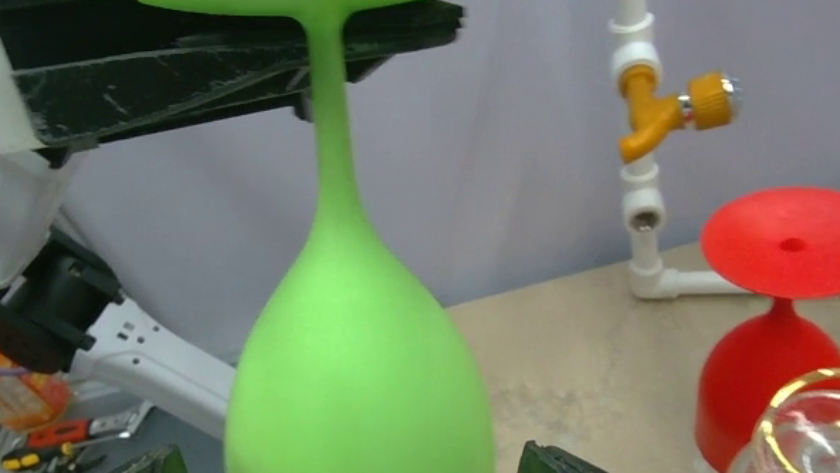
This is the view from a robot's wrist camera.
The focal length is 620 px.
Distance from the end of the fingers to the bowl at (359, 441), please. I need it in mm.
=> 8 mm
